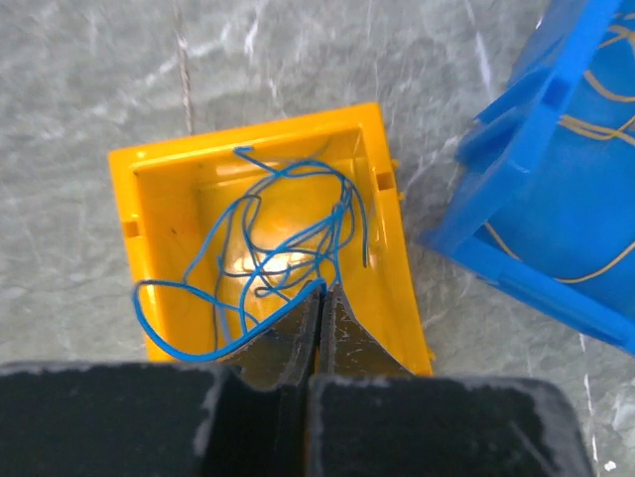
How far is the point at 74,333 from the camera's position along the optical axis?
0.883 ft

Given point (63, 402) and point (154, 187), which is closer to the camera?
point (63, 402)

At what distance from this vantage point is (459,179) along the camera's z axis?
25.7cm

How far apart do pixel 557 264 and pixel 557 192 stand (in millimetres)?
44

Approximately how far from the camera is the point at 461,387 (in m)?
0.03

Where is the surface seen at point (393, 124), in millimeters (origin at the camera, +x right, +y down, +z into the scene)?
(47, -70, 261)

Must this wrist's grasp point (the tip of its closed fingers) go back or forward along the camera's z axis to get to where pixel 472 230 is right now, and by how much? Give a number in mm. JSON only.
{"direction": "forward", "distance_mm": 30}

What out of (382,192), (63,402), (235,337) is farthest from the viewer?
(235,337)

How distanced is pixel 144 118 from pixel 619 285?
30.9cm

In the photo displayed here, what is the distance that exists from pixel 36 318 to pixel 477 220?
26.2cm

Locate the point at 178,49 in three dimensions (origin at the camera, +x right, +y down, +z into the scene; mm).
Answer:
(-84, -115, 265)

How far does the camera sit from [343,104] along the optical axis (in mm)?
262

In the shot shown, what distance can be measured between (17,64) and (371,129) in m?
0.23

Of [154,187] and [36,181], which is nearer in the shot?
[154,187]

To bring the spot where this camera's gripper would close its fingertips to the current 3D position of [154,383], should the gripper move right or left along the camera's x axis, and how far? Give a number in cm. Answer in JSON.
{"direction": "left", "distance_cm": 1.6}

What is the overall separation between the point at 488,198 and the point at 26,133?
0.27 meters

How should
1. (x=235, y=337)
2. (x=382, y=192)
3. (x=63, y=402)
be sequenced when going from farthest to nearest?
(x=235, y=337) → (x=382, y=192) → (x=63, y=402)

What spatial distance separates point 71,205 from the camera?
0.27 meters

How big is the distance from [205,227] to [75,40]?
139 millimetres

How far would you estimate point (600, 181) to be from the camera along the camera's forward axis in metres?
0.25

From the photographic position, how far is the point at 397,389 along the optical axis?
33 millimetres

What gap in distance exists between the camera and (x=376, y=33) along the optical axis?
0.26 meters

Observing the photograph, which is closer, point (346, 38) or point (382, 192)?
point (382, 192)

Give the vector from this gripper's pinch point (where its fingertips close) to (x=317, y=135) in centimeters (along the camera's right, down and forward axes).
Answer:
(-0.3, -6.3, 3.7)

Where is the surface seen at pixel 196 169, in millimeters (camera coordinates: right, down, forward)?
(-57, -33, 207)

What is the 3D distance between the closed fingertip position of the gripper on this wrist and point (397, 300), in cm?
4.8

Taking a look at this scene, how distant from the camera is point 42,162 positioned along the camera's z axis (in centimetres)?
26.8
